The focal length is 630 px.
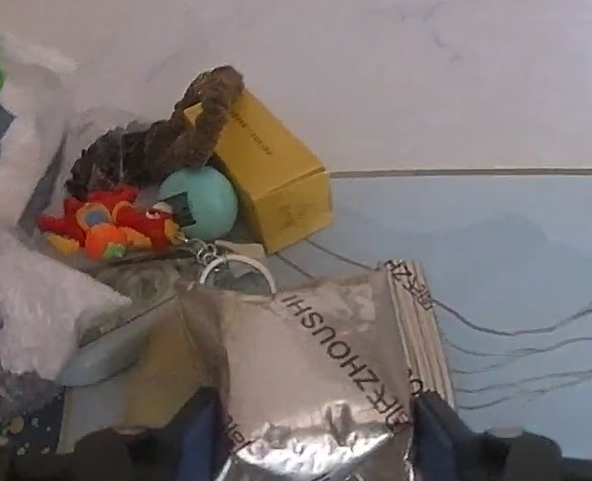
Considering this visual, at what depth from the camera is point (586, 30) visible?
310 mm

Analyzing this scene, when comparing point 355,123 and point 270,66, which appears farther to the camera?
point 270,66

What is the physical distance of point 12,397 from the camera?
0.219 m

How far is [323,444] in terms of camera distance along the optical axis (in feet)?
0.422

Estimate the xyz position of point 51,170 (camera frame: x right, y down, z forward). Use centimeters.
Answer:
(-10.0, -2.9, 24.6)

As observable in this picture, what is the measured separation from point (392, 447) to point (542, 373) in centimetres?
8.4

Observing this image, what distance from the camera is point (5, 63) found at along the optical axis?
231 millimetres

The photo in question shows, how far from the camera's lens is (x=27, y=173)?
23.0cm

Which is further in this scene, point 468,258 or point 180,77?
point 180,77

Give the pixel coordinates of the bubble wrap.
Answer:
(36, 305)

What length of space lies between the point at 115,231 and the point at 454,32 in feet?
0.690

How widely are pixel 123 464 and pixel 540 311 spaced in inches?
6.52

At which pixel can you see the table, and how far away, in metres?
[508, 39], 0.315 metres

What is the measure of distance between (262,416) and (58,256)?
147mm

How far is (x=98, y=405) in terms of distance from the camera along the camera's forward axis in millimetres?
218

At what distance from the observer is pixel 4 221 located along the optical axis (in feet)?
0.717

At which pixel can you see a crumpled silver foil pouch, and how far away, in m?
(311, 356), 0.141 m

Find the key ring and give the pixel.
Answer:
(233, 270)

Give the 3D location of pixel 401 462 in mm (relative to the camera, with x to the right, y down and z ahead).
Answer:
(23, 49, 133)

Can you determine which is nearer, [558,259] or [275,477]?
[275,477]

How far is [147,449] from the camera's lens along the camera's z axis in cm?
9.7
